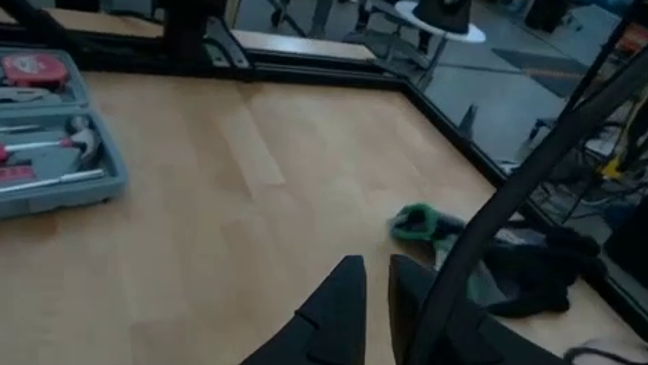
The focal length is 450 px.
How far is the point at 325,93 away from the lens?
2.327 feet

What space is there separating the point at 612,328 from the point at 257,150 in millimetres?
431

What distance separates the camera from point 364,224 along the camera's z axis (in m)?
0.481

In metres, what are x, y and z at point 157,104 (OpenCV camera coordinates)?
(-0.200, -0.093, 0.549)

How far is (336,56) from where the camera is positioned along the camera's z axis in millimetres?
835

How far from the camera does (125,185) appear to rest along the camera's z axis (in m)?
0.398

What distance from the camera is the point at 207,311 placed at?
343 millimetres

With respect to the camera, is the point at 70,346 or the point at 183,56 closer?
the point at 70,346

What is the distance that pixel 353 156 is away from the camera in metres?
0.584

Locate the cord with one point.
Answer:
(539,172)

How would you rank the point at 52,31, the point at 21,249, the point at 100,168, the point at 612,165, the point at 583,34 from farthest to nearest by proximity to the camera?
the point at 583,34 > the point at 612,165 > the point at 52,31 > the point at 100,168 > the point at 21,249

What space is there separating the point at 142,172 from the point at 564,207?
94.16 inches

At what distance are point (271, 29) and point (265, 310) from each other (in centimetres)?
309.4

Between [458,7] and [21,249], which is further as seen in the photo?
[458,7]

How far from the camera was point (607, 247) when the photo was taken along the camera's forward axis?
209.6 centimetres

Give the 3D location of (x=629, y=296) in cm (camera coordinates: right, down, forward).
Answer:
(33.6, 12.5, 48.0)

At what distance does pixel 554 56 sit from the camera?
4.981 metres

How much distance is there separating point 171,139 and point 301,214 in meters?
0.170
